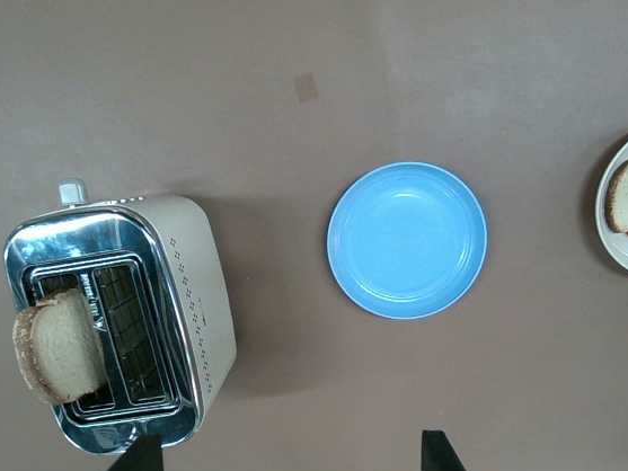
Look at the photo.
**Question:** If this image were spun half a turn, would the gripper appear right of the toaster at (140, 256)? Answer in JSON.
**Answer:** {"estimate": "no"}

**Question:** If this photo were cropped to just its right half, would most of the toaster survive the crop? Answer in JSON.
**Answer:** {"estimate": "no"}

